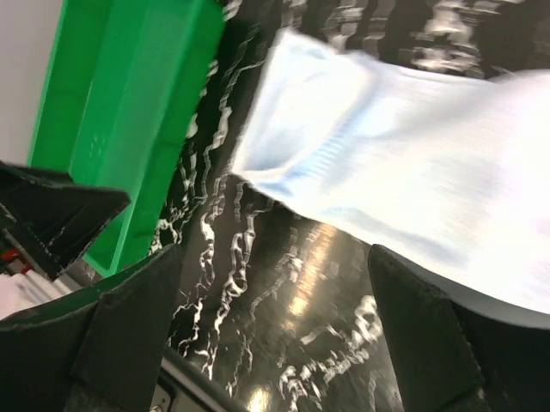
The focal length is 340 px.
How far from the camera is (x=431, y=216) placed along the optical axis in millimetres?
293

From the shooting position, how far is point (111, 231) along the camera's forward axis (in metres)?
0.50

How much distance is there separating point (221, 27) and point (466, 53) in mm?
269

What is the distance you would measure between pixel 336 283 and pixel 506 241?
0.514ft

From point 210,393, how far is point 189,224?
22.0cm

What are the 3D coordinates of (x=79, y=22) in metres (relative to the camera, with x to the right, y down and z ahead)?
(-0.282, -0.265, 0.471)

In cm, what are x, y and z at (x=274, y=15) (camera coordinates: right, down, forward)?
(-0.4, -21.8, 37.6)

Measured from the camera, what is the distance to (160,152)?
15.66 inches

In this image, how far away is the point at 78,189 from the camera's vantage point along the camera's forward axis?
0.781ft

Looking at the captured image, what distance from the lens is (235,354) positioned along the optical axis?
0.41 m

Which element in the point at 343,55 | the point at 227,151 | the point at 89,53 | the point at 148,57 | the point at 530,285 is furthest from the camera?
the point at 89,53

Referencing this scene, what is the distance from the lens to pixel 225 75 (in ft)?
1.34

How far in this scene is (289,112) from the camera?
0.37 meters

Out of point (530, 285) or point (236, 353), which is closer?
point (530, 285)

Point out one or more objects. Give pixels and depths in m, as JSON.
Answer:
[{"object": "green tray", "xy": [129, 112], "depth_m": 0.484}]

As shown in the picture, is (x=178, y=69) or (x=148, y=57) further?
(x=148, y=57)

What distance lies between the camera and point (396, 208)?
1.023ft

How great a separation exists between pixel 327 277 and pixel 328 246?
0.03m
